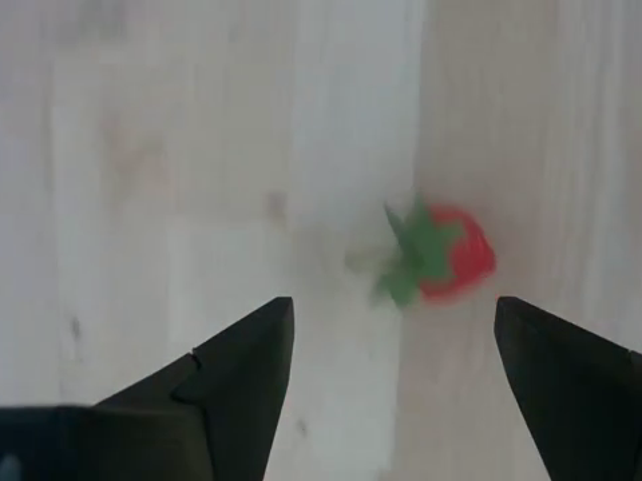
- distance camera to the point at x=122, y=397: 0.06 meters
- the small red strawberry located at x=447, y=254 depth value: 0.14 meters
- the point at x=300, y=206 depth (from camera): 0.17 meters
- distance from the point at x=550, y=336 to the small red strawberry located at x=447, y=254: 0.06 meters
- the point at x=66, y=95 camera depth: 0.18 meters
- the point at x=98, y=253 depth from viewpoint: 0.18 meters
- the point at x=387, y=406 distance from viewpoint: 0.17 meters
